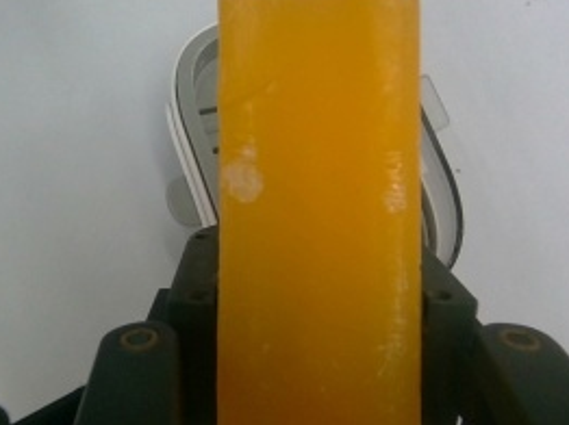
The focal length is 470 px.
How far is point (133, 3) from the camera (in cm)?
23.3
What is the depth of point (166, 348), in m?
0.071
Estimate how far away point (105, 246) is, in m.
0.213
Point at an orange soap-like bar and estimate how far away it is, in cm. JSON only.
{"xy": [320, 100], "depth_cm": 7.0}
